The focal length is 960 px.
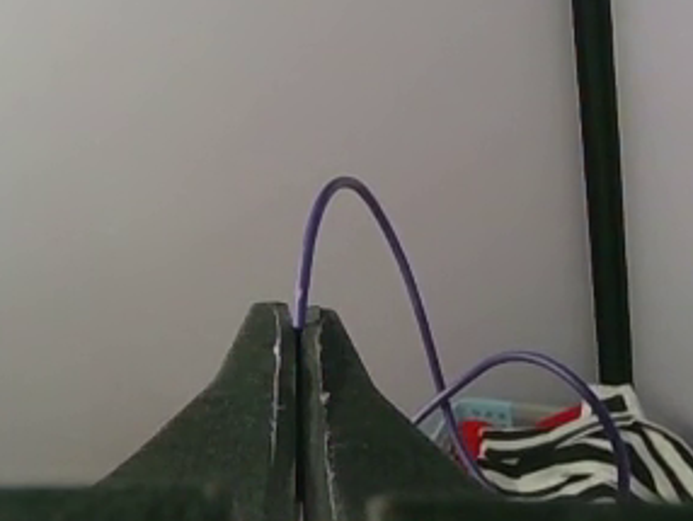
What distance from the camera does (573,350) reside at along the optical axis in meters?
1.19

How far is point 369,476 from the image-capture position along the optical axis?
0.269 ft

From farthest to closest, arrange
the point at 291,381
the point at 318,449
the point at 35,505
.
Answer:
the point at 291,381, the point at 318,449, the point at 35,505

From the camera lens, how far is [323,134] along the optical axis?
1.00 metres

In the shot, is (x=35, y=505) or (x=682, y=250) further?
(x=682, y=250)

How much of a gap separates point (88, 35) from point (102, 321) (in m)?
0.30

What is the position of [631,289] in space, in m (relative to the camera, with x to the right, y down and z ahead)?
(0.336, 0.033, 1.135)

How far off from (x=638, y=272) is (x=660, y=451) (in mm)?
241

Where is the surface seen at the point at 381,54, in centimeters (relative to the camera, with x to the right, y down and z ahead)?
(3.7, -21.7, 99.3)

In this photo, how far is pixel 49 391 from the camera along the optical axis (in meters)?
1.01

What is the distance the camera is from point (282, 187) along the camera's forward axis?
100.8 centimetres

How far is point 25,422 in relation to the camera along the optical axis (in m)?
1.01

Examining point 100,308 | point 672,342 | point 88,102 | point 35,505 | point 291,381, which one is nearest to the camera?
point 35,505

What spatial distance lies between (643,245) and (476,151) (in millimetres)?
221

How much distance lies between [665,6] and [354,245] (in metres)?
0.40

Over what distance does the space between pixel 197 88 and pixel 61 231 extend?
0.655 ft

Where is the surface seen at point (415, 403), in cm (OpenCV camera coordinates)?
(8.1, 16.8, 113.8)

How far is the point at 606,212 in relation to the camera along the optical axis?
1.11 meters

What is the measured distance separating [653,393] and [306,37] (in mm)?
596

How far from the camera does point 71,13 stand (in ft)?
2.94

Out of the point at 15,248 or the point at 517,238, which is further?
the point at 517,238

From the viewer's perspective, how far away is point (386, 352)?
1.11 meters

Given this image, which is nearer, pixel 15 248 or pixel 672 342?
pixel 15 248
